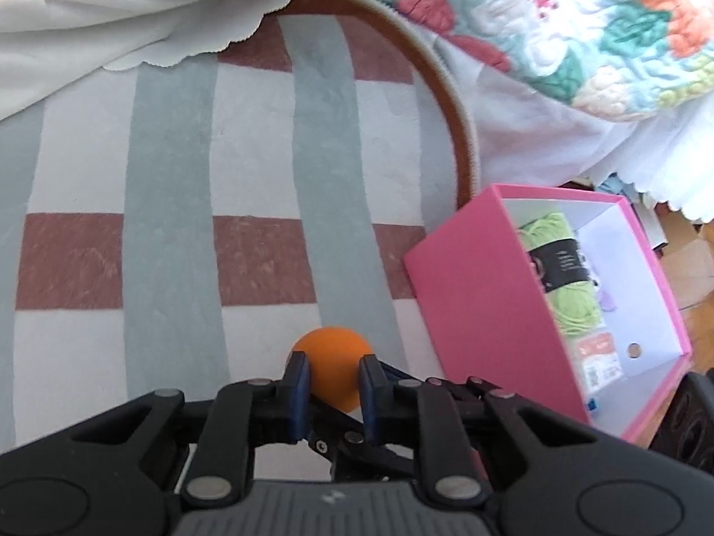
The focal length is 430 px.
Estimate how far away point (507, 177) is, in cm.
40.9
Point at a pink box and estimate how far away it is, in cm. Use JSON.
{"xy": [479, 293], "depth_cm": 27.2}
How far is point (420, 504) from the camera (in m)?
0.056
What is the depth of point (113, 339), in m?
0.223
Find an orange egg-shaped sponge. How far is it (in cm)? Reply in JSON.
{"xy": [333, 350], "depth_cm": 15.8}
